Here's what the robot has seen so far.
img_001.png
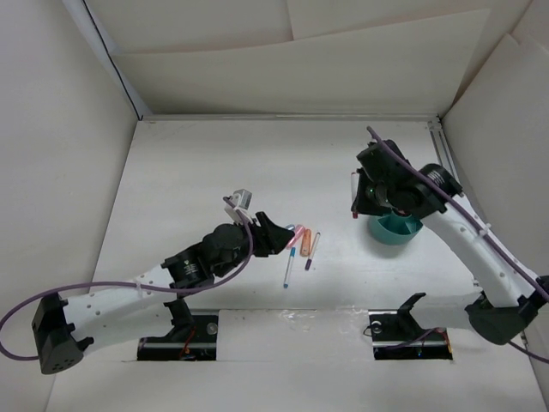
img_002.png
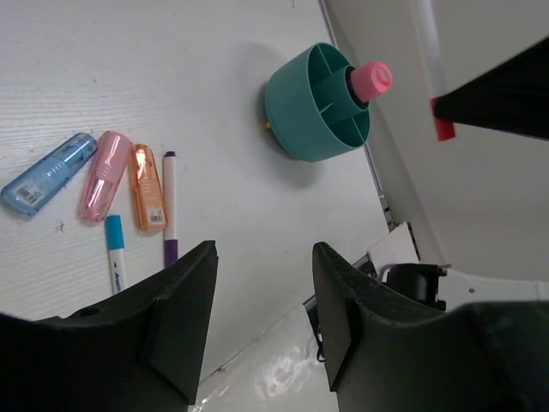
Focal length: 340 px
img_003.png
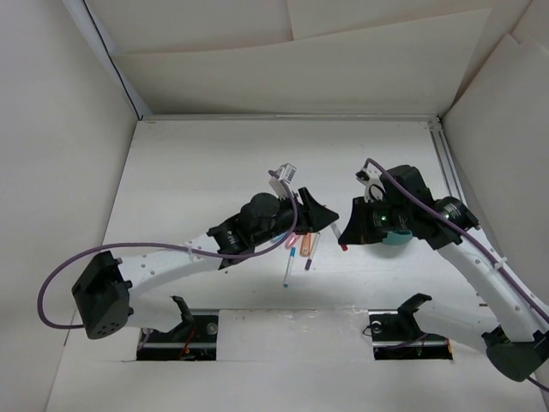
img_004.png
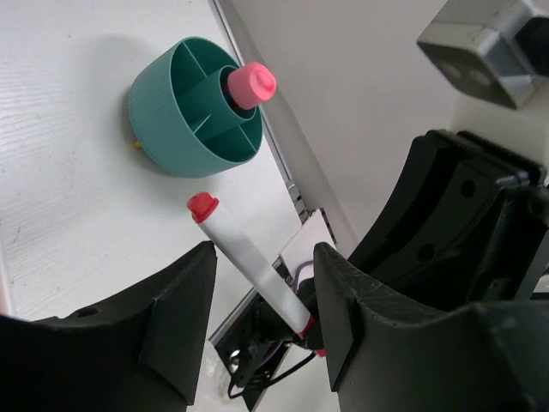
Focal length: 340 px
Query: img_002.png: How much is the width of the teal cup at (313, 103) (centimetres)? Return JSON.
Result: {"estimate_cm": 11.7}
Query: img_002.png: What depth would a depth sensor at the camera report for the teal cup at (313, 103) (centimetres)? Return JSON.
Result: {"estimate_cm": 40.2}
